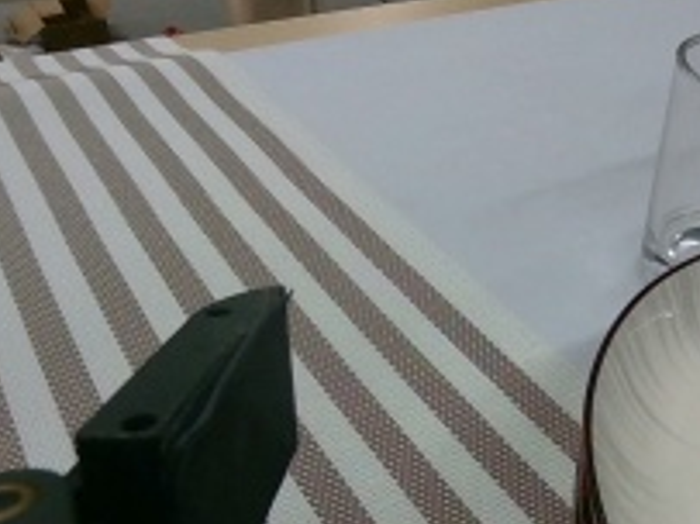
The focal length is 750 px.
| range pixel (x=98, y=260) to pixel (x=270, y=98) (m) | 0.147 |
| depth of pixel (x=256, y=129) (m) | 0.371 |
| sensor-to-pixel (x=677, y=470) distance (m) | 0.174 |
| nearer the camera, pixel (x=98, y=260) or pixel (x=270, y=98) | pixel (x=98, y=260) |
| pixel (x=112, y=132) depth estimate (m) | 0.370 |
